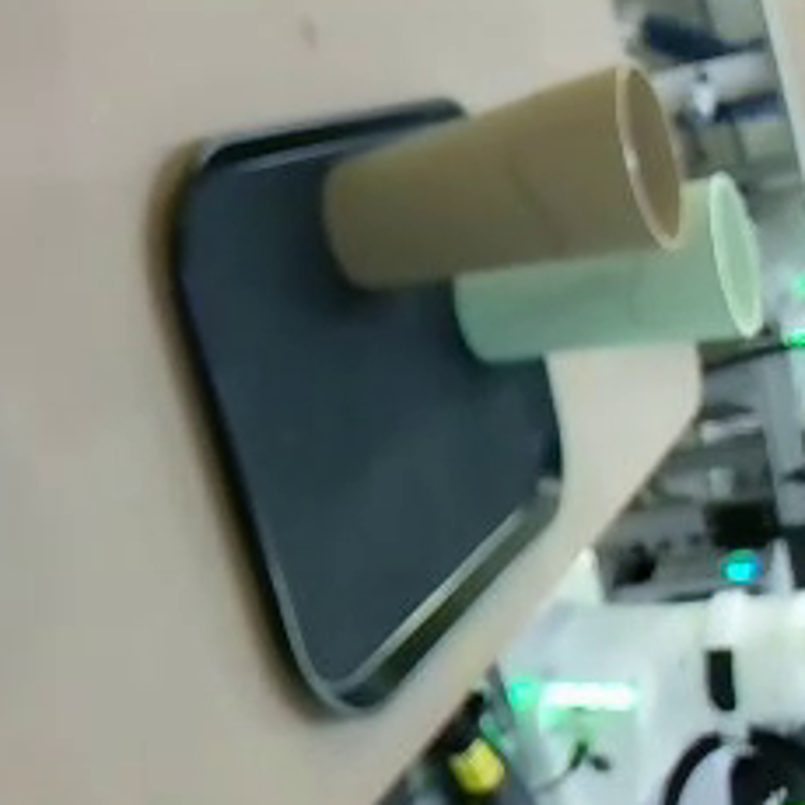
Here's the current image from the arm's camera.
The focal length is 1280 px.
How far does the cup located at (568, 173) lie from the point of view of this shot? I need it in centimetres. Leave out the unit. 53.2
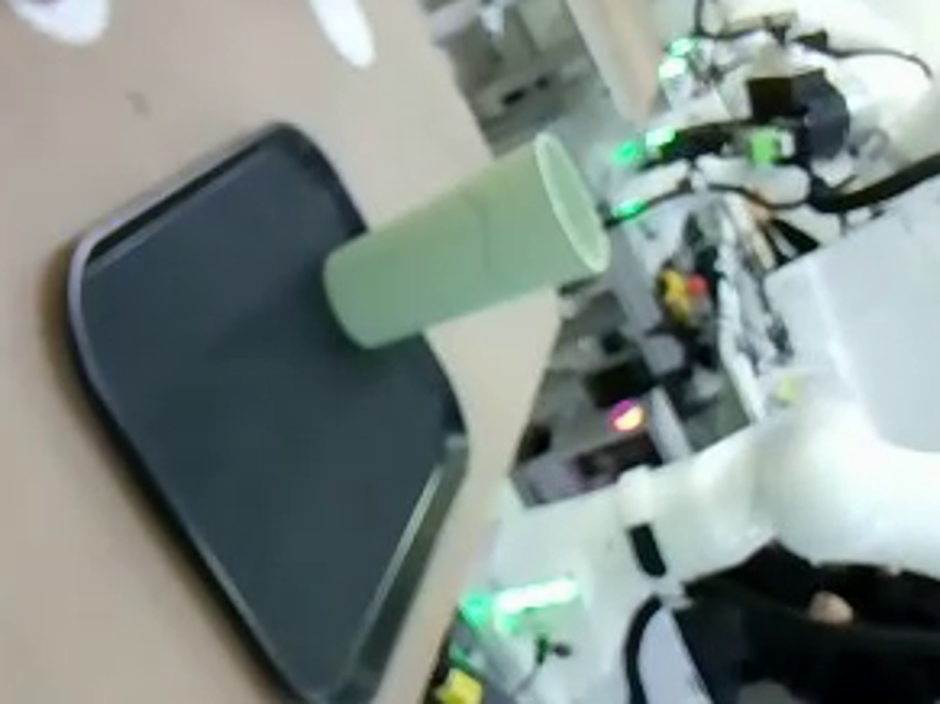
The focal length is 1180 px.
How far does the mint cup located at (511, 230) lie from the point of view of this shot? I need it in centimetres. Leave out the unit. 66.4
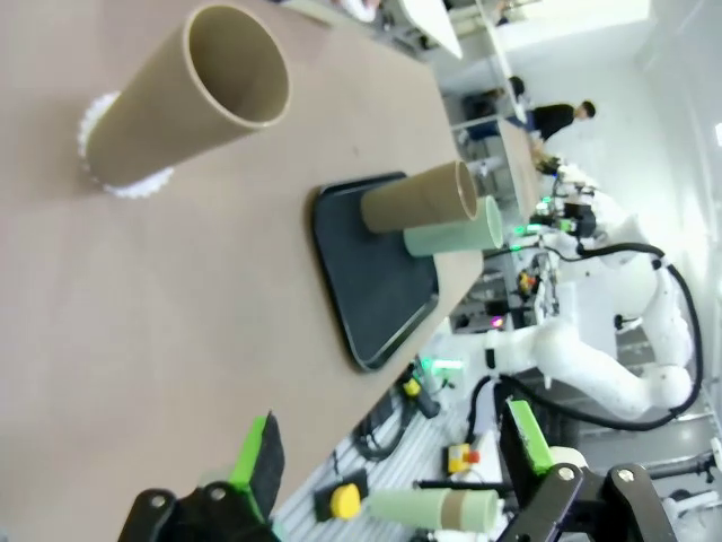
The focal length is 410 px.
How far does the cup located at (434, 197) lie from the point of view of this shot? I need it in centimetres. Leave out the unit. 53.4
